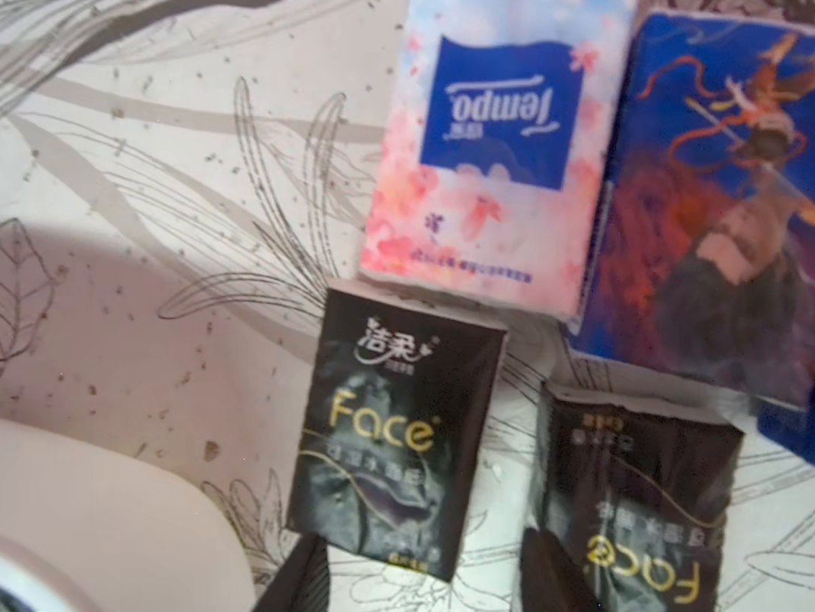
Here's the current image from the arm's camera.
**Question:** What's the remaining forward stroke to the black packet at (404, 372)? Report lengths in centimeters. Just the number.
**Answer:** 4.1

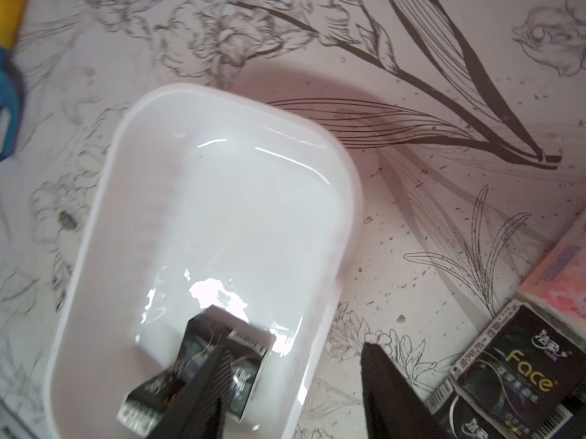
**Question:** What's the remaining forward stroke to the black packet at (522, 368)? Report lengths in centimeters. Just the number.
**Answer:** 4.4

